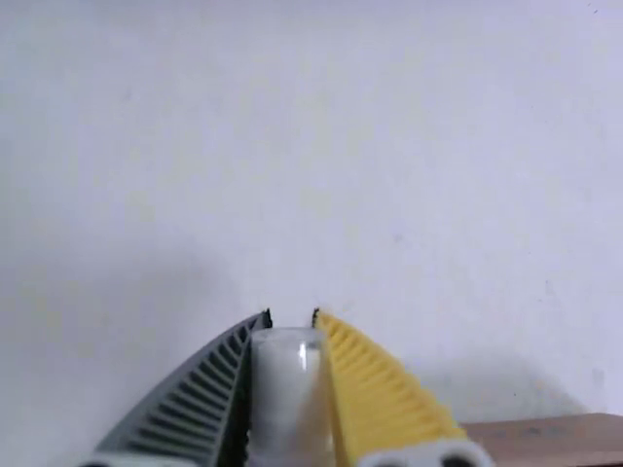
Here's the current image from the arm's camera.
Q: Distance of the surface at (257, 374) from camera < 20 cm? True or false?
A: true
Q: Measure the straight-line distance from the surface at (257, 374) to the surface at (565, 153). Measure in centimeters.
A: 18.7 cm
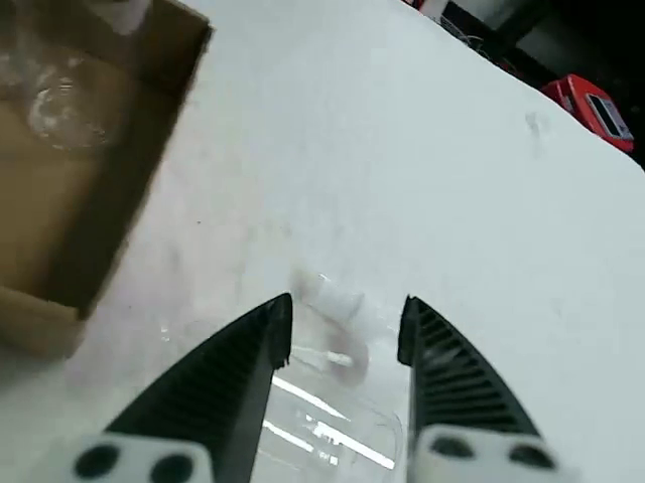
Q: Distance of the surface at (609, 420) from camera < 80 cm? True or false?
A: true
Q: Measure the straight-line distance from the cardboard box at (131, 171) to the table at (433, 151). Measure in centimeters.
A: 22.7 cm
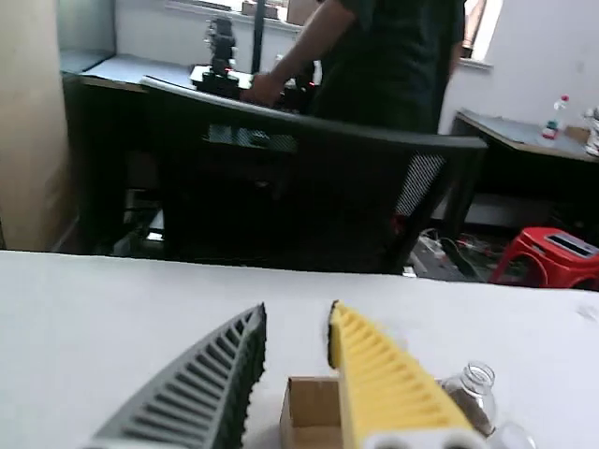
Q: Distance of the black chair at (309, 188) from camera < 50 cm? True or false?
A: false
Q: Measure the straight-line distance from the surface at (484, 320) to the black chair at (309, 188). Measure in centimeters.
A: 31.4 cm
